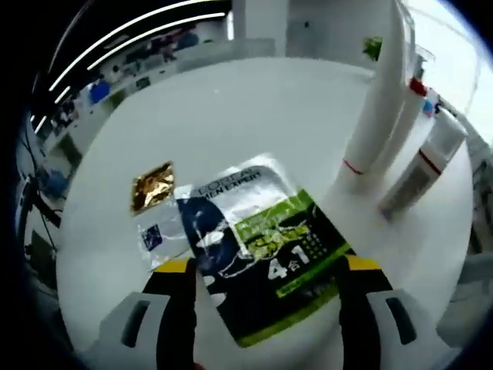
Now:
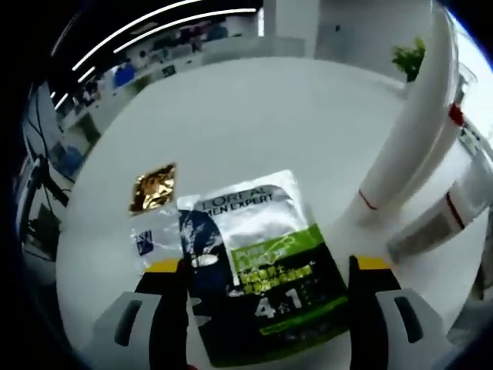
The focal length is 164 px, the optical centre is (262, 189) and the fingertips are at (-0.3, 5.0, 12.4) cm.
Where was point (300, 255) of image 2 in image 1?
[296, 217]
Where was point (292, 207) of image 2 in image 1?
[279, 180]
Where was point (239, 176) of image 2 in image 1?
[228, 162]
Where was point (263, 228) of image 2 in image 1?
[257, 200]
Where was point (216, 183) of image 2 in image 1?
[208, 171]
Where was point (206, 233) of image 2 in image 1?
[208, 214]
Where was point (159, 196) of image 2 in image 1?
[159, 192]
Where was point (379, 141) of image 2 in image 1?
[353, 121]
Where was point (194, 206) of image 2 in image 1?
[191, 193]
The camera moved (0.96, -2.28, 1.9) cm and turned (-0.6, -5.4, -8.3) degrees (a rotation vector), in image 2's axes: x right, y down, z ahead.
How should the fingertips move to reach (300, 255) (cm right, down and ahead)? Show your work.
Same point in image 1: (296, 217)
Lens distortion: too large to triangulate
Depth ≈ 11.7 cm
Right of the camera ≈ 3.0 cm
Down from the camera ≈ 5.1 cm
Offset = (right, down, depth) − fingertips = (3.0, 5.1, 11.7) − (-0.3, 5.0, 12.4) = (3.3, 0.1, -0.7) cm
If I closed now, would that point be between the fingertips? maybe
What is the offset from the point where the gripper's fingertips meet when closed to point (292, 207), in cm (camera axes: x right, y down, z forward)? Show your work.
Same point in image 1: (279, 180)
Lens distortion: small
Corrected for the turn = (279, 180) rotated by (0.6, 5.4, 8.3) degrees = (296, 182)
Disparity in y = 182 − 207 = -25 px
Pixels from centre = 182 − 189 = -7 px
Depth = (focal length × move down − pixels from centre × move ahead) / disparity = (164 × (-2.28) − (-7) × 1.9) / (-25) = (-373.92 − (-13.3)) / (-25) = -360.62 / (-25) = 14.4 cm
Right of the camera = (x − centre x) × depth / focal length = (292 − 262) × 14.4 / 164 = 2.6 cm
Down from the camera = (y − centre y) × depth / focal length = (207 − 189) × 14.4 / 164 = 1.6 cm
Offset = (right, down, depth) − fingertips = (2.6, 1.6, 14.4) − (-0.3, 5.0, 12.4) = (2.9, -3.4, 2.0) cm
If I closed now, would that point be between the fingertips? no
